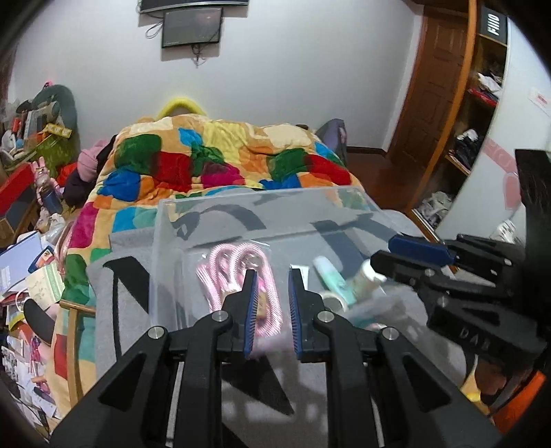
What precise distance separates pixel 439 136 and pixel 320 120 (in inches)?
46.81

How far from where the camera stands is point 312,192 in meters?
0.26

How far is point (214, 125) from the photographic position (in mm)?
720

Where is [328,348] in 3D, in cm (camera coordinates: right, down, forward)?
(1.9, 4.5, 6.5)

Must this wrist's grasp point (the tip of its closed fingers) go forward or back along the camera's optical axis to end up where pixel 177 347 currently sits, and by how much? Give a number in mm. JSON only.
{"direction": "back", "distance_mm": 69}

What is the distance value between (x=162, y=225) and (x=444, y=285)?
22.4 centimetres

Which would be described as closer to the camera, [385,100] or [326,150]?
[326,150]

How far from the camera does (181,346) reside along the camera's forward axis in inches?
2.46

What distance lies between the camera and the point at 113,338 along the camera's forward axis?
0.476 feet

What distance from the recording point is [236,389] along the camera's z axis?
143 millimetres

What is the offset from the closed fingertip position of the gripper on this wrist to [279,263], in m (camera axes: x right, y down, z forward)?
(0.005, 0.015, 0.126)

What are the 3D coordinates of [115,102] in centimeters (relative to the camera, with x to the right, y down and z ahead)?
(-115.7, -86.8, 100.6)

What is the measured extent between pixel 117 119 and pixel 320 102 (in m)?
1.68

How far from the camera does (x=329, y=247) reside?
0.29 m

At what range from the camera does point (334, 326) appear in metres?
0.07

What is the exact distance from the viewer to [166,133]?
573mm

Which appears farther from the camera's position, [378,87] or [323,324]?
[378,87]

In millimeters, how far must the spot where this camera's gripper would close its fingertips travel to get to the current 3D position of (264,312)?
63

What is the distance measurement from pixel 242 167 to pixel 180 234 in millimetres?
537

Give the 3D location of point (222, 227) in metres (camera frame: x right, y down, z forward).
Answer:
(-0.063, 0.006, 0.248)

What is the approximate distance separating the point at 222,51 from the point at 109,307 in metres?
1.59

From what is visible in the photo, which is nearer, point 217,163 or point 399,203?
point 217,163

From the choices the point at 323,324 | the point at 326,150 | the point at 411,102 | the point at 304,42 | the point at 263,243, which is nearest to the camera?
the point at 323,324

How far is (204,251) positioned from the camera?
253mm

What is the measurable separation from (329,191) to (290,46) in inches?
62.47

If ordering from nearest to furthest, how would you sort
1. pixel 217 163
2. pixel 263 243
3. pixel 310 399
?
pixel 310 399
pixel 263 243
pixel 217 163

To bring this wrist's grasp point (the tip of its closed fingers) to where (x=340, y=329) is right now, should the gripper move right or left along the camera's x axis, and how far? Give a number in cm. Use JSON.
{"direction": "right", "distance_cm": 2.4}
